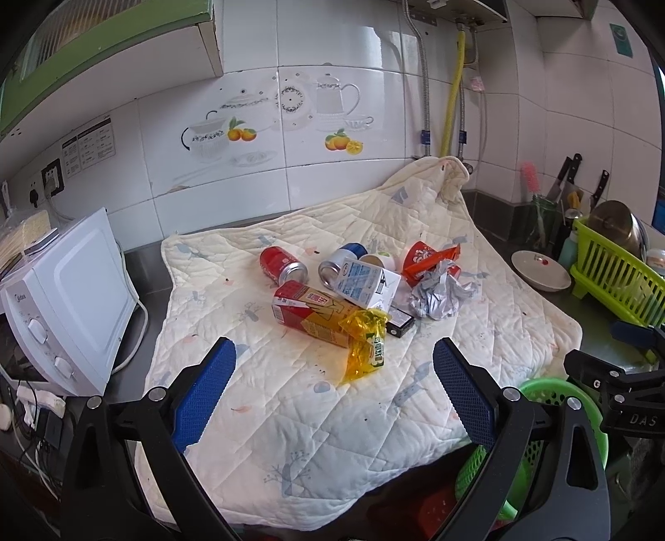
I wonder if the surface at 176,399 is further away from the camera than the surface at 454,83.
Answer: No.
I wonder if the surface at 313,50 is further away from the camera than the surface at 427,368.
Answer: Yes.
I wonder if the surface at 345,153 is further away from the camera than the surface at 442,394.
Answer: Yes.
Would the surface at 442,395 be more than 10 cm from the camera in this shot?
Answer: Yes.
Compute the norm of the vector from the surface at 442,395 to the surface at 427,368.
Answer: My estimate is 5.0 cm.
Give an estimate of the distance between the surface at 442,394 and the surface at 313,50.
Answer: Close to 71.3 cm.
